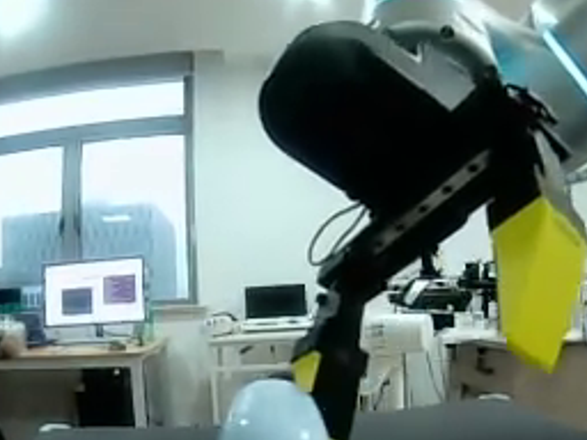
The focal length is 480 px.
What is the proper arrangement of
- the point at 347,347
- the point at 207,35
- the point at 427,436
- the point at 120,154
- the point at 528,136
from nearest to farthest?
the point at 528,136 → the point at 347,347 → the point at 427,436 → the point at 207,35 → the point at 120,154

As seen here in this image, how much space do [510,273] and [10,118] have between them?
3.524m

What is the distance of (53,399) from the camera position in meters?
2.218

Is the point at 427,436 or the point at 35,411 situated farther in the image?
the point at 35,411

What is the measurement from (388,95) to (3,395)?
276.1cm

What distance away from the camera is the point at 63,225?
2834mm

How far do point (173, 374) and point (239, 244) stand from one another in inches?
33.52

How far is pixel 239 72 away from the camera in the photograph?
9.937ft

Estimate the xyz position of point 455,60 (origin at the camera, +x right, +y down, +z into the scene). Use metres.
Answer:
(0.090, -0.092, 0.252)

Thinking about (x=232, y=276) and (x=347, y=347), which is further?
(x=232, y=276)

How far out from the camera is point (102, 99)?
2982 millimetres

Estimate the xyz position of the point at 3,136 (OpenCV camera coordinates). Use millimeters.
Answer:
(-1973, -665, 2887)

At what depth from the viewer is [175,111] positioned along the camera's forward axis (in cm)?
301.5

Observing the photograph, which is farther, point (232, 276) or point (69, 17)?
point (232, 276)

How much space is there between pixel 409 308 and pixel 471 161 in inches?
65.13

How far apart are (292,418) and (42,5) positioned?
2.674 m

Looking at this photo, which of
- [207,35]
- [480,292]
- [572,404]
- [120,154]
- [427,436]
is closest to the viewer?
[427,436]

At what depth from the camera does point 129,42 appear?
2.670 metres

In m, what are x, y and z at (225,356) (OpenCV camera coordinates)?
(-0.329, 0.659, 2.263)

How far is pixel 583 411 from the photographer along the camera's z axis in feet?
4.429

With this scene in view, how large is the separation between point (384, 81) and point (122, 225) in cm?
289.1

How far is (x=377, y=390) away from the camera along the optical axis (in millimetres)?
1210

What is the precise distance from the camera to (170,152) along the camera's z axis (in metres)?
2.982
